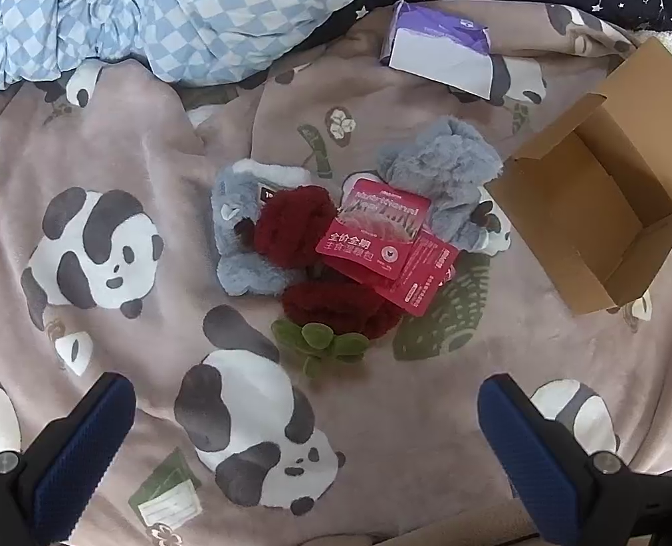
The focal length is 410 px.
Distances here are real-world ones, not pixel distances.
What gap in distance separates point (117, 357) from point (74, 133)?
344mm

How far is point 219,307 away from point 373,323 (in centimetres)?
17.9

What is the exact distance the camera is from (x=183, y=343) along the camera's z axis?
1.516 feet

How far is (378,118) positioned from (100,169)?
1.329 feet

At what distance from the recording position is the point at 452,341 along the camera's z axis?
508 mm

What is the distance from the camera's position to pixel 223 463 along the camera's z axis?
0.452m

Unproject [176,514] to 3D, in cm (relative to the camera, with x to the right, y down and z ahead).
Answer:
(-19.8, 31.0, 42.6)

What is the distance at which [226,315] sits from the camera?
46.7cm

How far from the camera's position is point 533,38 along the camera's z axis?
538 mm

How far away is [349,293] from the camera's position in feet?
1.442

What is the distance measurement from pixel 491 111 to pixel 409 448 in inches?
20.13

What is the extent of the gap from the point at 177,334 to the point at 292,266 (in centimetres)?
16.4

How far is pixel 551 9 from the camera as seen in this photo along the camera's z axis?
1.654ft

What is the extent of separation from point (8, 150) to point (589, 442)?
3.162 ft

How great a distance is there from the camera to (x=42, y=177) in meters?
0.477

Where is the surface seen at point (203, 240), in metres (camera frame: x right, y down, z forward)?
(-0.158, -0.039, 0.470)

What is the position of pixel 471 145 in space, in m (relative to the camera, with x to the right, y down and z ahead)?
(0.159, -0.147, 0.442)

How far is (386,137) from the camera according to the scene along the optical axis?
1.831ft
